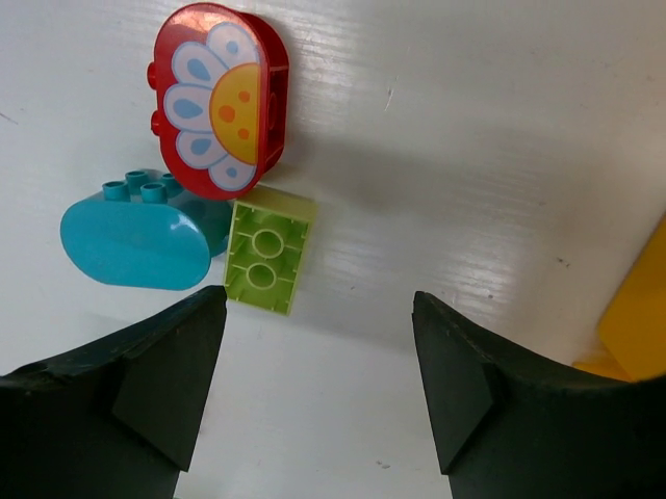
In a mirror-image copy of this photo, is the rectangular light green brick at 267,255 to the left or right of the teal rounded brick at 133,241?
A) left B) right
A
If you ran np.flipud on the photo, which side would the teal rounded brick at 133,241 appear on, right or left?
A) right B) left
B
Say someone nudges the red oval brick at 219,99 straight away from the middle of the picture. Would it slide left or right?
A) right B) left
B
